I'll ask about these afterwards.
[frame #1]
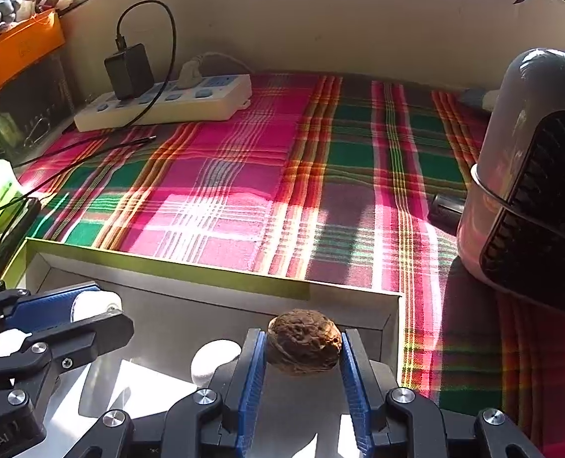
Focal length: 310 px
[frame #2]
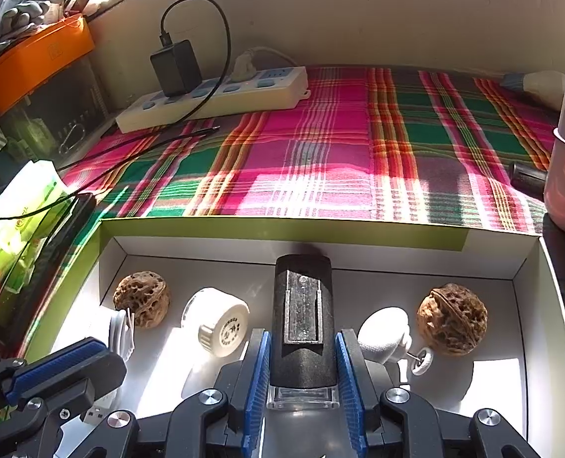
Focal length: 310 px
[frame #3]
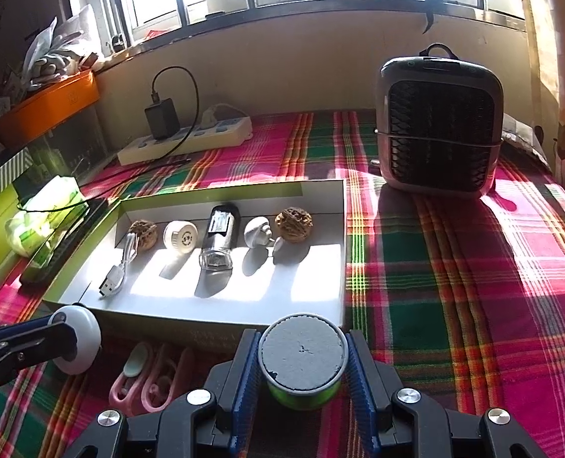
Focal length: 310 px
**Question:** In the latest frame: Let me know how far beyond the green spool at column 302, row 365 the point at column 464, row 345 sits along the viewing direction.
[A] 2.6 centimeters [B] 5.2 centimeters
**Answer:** B

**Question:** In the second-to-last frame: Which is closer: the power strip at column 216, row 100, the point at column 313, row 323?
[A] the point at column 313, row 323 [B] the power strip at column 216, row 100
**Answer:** A

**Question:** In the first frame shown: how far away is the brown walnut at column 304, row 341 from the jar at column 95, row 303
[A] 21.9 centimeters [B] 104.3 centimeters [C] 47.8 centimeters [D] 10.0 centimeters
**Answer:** D

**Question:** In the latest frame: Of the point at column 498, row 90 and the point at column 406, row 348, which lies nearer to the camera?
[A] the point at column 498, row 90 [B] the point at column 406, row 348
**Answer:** B

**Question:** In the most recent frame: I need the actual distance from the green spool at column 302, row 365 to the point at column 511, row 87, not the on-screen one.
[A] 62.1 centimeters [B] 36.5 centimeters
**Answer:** A

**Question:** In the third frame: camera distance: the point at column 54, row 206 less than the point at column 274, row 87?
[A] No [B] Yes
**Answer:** B

